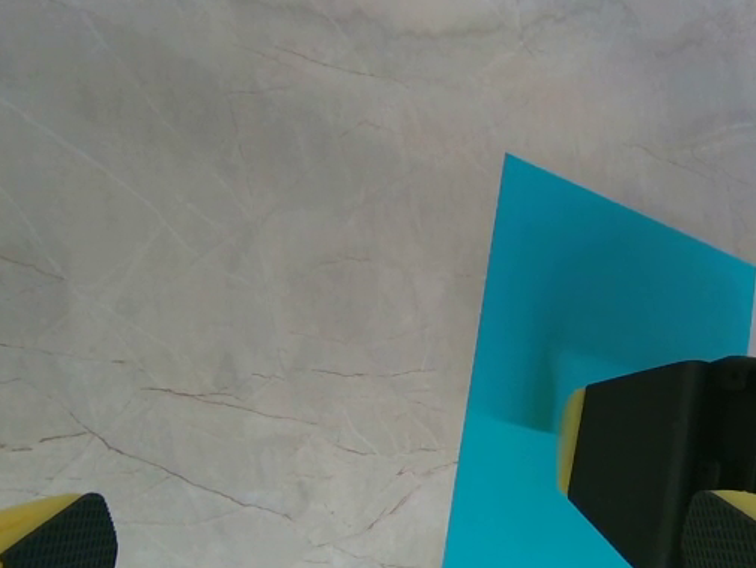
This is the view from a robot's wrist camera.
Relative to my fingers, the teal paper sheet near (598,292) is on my right.
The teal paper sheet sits 9.4 inches from the camera.
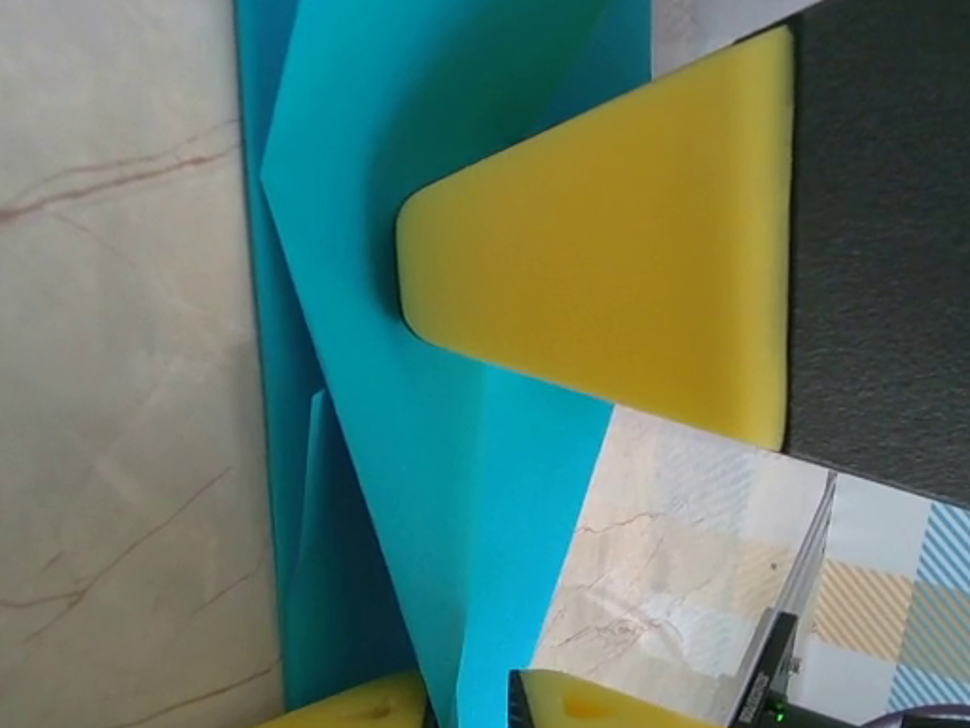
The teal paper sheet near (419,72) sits 3.2 inches from the camera.
